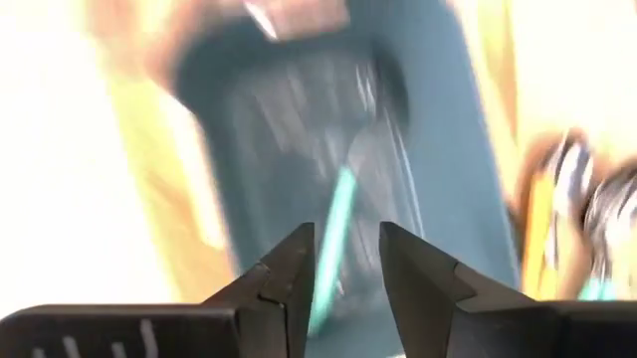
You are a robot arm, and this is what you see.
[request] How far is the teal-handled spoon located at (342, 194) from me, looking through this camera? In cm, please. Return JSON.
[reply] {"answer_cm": 22.8}
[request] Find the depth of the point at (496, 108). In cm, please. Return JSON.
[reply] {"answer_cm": 23.7}
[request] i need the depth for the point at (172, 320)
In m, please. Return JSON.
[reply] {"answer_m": 0.035}
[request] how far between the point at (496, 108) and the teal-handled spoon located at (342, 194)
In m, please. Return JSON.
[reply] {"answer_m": 0.131}
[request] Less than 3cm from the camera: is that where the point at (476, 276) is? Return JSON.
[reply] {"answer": false}
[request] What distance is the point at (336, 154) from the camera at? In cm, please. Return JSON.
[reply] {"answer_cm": 22.8}
